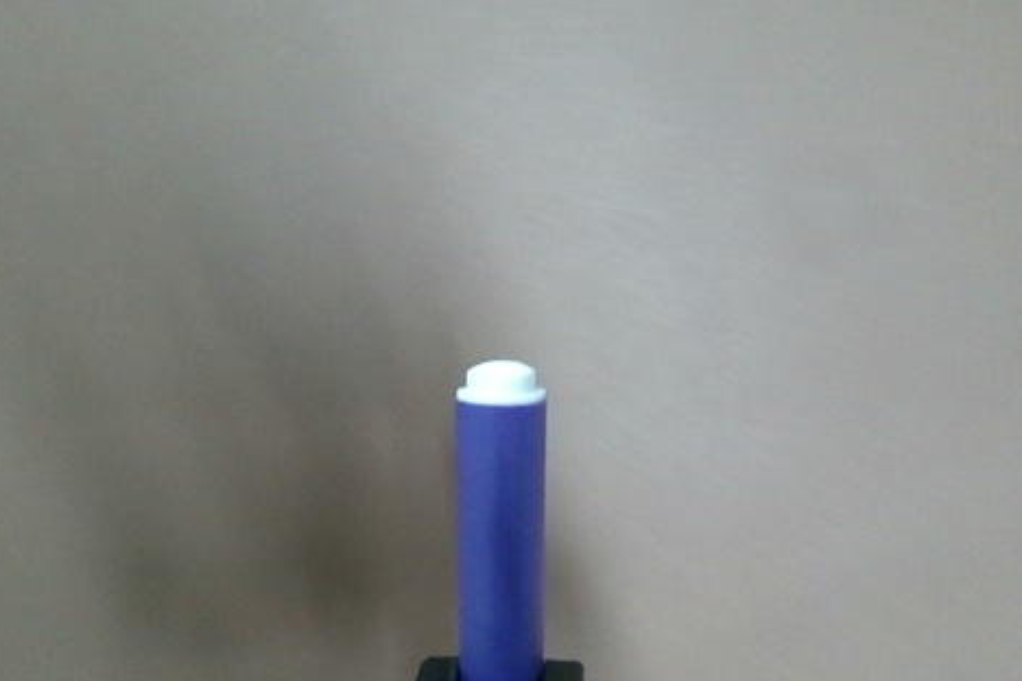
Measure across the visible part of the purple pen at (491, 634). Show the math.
Physical size ≈ 1.4 cm
Edges: (461, 634), (542, 634)
Size in pixels = 542 - 461 = 81 px
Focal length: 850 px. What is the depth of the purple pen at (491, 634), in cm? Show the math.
Distance = focal length × physical size / size in pixels = 850 × 1.4 / 81 = 14.7 cm
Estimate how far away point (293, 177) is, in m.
0.205
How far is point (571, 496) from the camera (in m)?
0.217
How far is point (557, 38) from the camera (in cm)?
20.6
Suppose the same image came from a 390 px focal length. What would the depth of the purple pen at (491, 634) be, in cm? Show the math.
Distance = focal length × physical size / size in pixels = 390 × 1.4 / 81 = 6.7 cm
